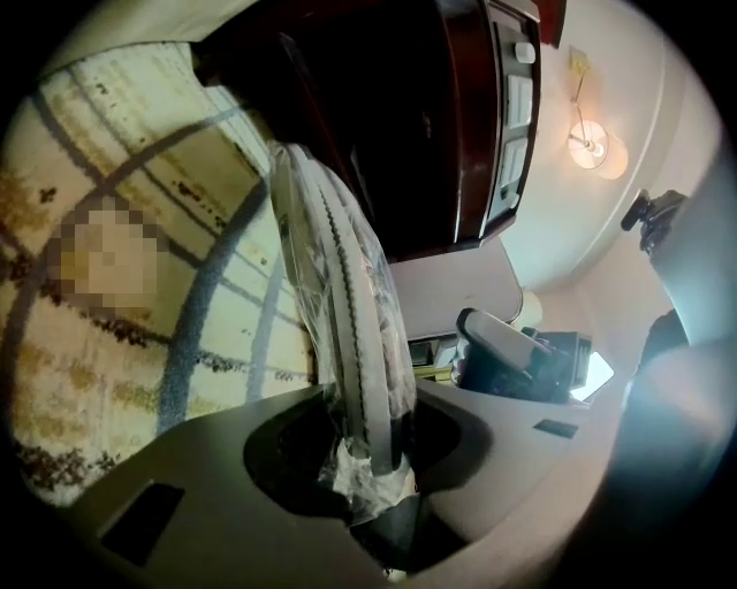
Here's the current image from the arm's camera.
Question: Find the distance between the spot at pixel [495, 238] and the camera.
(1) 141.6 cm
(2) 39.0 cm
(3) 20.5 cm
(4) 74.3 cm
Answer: 4

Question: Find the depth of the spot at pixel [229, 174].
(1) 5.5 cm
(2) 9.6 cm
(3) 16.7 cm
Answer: 3

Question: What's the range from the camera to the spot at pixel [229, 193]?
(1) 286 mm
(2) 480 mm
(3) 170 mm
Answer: 3

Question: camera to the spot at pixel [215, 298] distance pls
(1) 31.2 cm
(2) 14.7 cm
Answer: 2

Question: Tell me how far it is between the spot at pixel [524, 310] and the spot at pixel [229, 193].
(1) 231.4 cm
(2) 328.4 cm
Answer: 1

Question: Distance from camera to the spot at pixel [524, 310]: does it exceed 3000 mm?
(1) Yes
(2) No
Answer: 2

